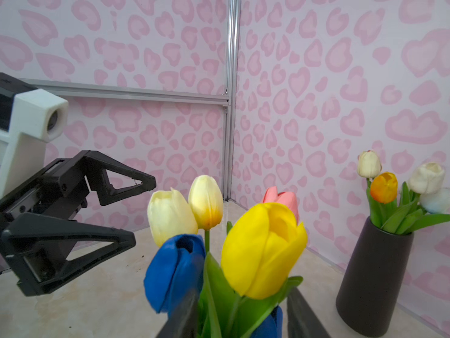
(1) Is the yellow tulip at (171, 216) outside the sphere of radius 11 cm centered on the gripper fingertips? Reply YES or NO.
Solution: NO
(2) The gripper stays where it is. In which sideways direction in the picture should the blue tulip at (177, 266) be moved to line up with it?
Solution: right
